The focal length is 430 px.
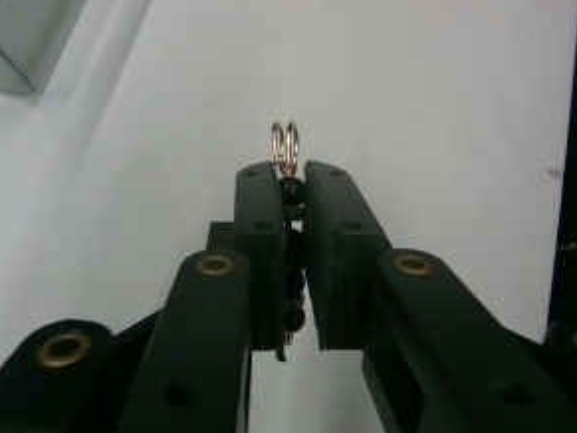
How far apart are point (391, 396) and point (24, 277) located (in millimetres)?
131

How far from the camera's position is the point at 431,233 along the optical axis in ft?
0.519

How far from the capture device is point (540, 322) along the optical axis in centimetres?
15.2

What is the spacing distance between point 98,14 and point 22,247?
0.330ft

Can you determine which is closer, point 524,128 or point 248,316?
point 248,316

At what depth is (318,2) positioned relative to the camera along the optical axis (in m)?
0.182

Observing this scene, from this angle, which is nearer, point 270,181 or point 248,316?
point 248,316

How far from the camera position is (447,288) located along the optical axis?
0.231 feet

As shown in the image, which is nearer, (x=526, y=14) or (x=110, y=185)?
(x=110, y=185)

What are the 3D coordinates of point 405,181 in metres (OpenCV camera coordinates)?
(0.043, -0.013, 0.163)

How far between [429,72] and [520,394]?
0.149 meters

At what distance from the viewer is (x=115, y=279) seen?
0.481 feet

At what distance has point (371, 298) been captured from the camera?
8.2 centimetres

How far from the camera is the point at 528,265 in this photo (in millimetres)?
157

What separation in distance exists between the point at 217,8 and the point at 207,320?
0.156 meters

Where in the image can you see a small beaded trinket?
[290,193]

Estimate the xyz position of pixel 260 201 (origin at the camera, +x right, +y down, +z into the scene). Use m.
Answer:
(-0.006, -0.003, 0.094)

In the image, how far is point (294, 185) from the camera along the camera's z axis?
0.364 ft
